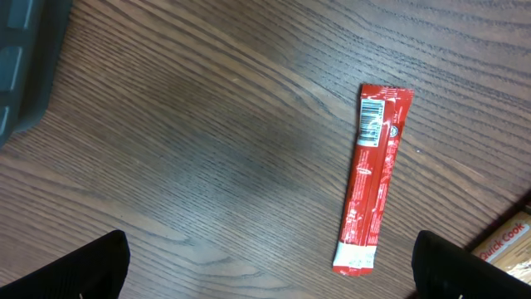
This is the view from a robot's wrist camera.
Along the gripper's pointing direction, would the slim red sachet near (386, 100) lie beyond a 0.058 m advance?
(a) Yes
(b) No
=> a
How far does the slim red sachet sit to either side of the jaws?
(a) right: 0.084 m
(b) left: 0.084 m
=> a
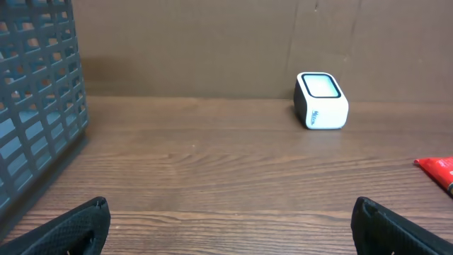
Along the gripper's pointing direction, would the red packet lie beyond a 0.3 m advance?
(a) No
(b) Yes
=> a
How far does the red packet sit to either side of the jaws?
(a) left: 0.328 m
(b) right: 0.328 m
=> b
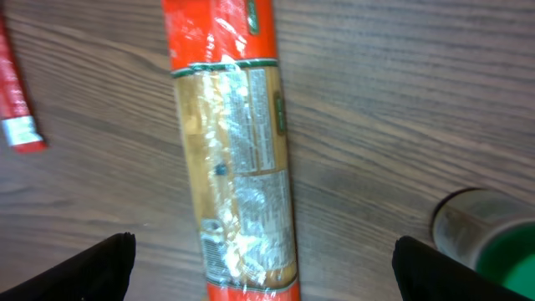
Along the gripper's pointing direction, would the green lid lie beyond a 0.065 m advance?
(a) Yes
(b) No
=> b
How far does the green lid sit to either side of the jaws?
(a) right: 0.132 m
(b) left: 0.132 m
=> a
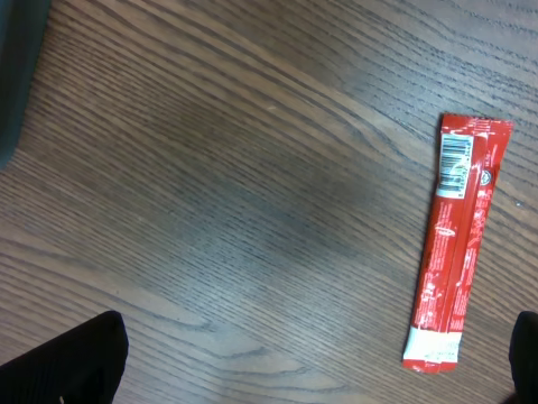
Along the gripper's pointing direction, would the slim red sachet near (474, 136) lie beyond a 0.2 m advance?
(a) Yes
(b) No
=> b
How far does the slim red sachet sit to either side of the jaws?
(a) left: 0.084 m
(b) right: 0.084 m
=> b
